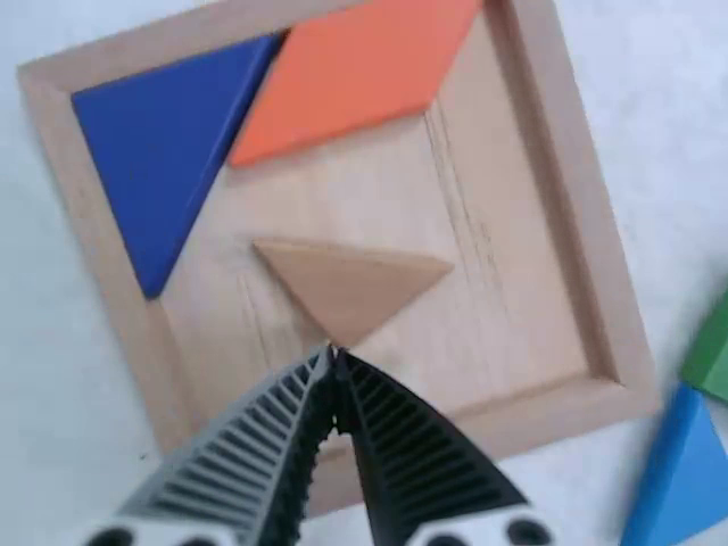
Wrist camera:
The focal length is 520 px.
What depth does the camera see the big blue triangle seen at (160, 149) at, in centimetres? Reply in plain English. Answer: The depth of the big blue triangle seen at (160, 149) is 12.7cm.
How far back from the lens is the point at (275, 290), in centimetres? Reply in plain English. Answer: Looking through the camera, the point at (275, 290) is about 13.5cm away.
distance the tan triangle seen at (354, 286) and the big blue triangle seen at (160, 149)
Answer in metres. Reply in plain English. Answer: The estimated distance from the big blue triangle seen at (160, 149) to the tan triangle seen at (354, 286) is 0.058m.
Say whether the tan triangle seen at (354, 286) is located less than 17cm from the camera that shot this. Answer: yes
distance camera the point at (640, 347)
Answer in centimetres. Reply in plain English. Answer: Measured from the camera, the point at (640, 347) is 13.3cm away.
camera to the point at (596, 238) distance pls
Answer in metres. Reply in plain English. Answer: The camera is separated from the point at (596, 238) by 0.129m.
